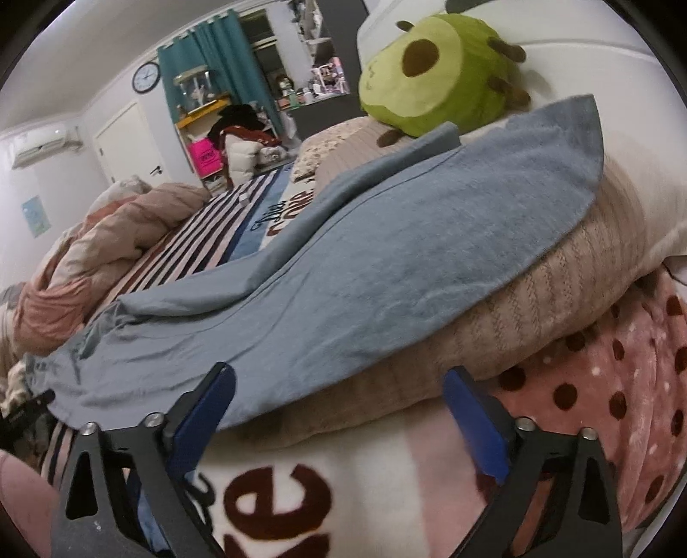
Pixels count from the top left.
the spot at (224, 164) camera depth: 185.9 centimetres
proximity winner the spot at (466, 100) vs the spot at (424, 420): The spot at (424, 420)
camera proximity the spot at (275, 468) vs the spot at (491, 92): The spot at (275, 468)
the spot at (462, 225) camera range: 12.4 centimetres
